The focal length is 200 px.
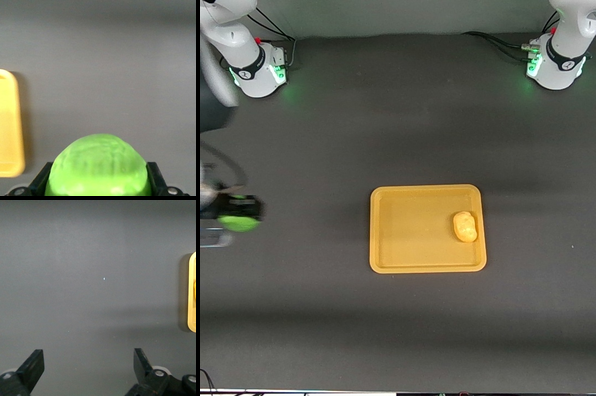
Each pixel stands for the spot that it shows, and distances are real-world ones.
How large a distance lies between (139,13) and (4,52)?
12.80 inches

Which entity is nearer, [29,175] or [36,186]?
[36,186]

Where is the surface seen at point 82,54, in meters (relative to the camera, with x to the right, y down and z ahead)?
(-0.036, -0.101, 0.460)

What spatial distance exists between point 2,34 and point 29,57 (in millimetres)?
81

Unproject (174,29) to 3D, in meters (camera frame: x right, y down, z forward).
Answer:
(0.174, -0.156, 0.439)

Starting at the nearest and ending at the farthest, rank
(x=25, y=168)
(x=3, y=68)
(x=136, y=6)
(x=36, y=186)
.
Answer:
(x=36, y=186) → (x=136, y=6) → (x=3, y=68) → (x=25, y=168)

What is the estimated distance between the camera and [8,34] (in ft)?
1.525

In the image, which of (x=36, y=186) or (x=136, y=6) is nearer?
(x=36, y=186)

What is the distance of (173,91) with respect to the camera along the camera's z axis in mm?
457

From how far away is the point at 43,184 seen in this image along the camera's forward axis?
0.129 meters

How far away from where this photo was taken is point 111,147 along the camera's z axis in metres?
0.121

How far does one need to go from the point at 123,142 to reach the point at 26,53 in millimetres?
409

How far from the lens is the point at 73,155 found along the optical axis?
0.117 metres

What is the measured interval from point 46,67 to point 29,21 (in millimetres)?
110

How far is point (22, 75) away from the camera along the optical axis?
18.73 inches

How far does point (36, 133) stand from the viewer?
49.3cm

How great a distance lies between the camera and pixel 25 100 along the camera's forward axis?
48.4cm

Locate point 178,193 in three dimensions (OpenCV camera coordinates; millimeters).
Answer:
(45, 53, 104)

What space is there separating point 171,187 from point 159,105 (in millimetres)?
367

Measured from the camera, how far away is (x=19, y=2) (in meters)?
0.454

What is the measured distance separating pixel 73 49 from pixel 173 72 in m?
0.240

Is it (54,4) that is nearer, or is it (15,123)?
(54,4)

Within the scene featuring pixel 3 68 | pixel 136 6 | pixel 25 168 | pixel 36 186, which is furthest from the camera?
pixel 25 168
